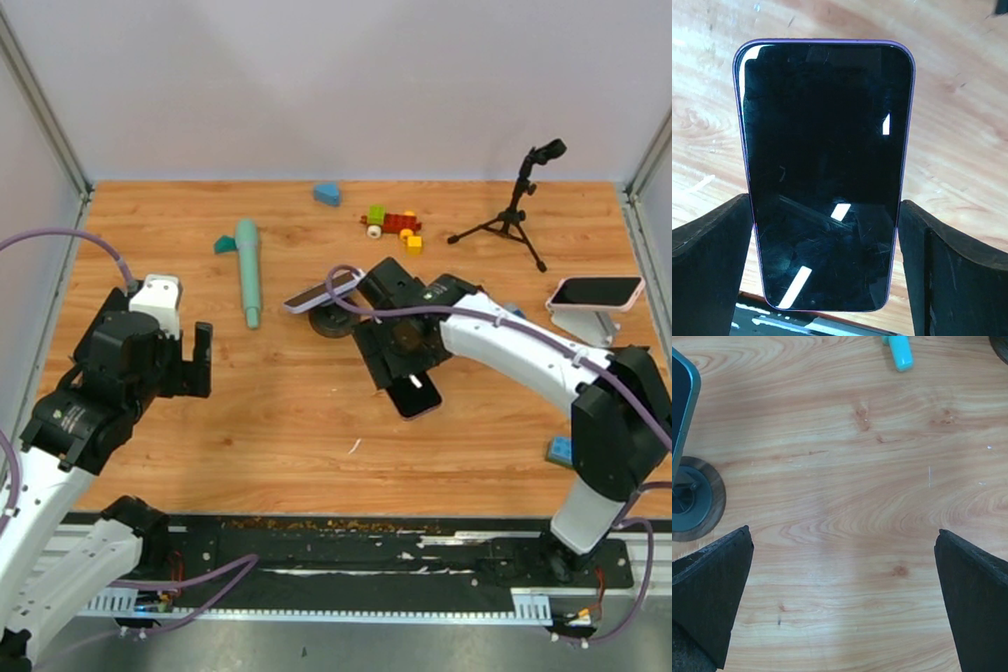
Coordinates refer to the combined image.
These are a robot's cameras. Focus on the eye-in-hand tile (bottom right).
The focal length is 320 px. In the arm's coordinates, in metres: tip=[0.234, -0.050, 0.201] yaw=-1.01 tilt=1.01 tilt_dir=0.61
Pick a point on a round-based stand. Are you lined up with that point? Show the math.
Round-based stand: pixel (694, 506)
Going straight down, the gripper lands at: (855, 535)
Error right in the image ≈ -0.173 m
Error up in the image ≈ 0.027 m
Image right, in the arm's axes = (cos(yaw), sin(yaw)) = (cos(-1.01), sin(-1.01)) = (0.532, -0.847)
Image up, in the arm's axes = (-sin(yaw), cos(yaw)) = (0.847, 0.532)
Move = error right × image right + error up × image up = -0.173 × (0.532, -0.847) + 0.027 × (0.847, 0.532) = (-0.069, 0.161) m
New position = tip + move = (0.234, -0.050) + (-0.069, 0.161) = (0.165, 0.111) m
Length of the move = √((-0.069)² + 0.161²) = 0.175 m
Lined up (within 0.02 m)? 0.175 ≥ 0.02, so no
